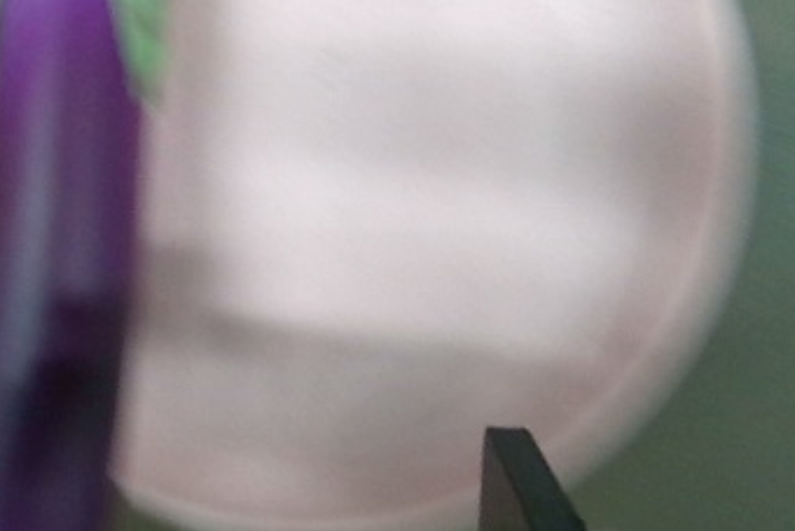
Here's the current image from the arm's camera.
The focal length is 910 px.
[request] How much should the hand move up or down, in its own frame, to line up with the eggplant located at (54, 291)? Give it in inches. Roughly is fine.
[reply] up: 1
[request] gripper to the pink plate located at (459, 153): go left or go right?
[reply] right
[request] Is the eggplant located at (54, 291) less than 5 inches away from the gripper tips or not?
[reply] yes
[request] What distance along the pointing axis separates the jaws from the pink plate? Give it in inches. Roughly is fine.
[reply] 3
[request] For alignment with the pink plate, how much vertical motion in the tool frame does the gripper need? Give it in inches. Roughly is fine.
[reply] up: 2
